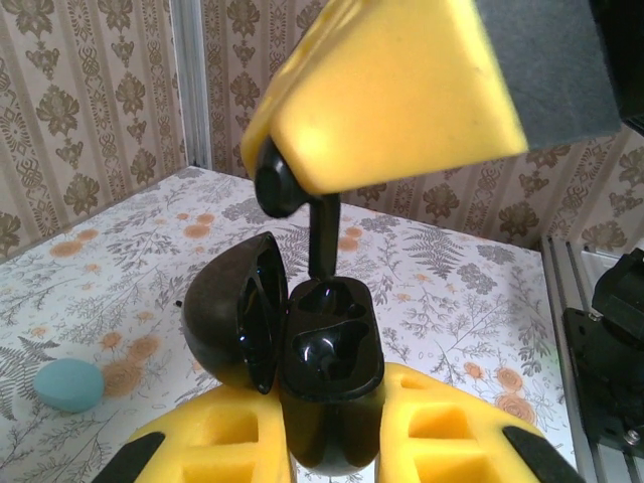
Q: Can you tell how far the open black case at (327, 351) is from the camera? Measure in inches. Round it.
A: Around 3 in.
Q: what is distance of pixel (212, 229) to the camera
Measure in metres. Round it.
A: Around 0.63 m.
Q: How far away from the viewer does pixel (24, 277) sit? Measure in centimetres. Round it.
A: Around 50 cm.
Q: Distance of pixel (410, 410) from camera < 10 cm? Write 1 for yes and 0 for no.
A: 1
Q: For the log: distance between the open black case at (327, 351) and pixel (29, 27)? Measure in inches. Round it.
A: Around 26 in.
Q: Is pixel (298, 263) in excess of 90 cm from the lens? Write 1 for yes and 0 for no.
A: 0
